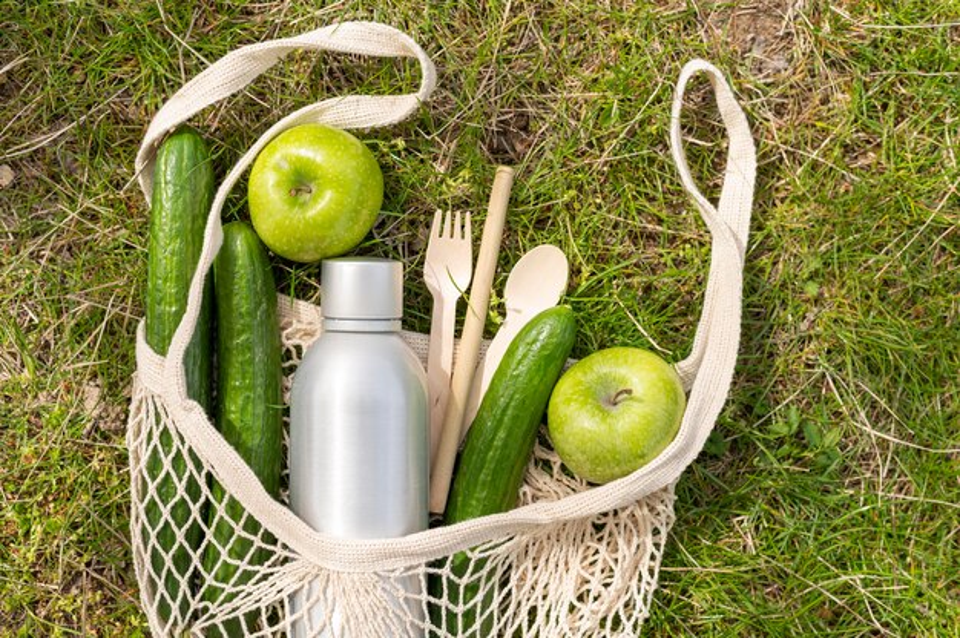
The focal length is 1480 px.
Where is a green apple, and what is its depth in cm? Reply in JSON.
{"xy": [315, 192], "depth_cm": 86.2}
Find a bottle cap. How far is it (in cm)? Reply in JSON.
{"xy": [362, 289], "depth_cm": 83.7}
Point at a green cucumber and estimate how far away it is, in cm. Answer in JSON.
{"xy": [161, 325], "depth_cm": 87.2}
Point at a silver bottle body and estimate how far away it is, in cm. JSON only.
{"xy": [359, 437], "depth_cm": 83.6}
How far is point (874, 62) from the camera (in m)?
0.937
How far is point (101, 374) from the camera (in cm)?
93.0
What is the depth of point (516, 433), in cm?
87.6
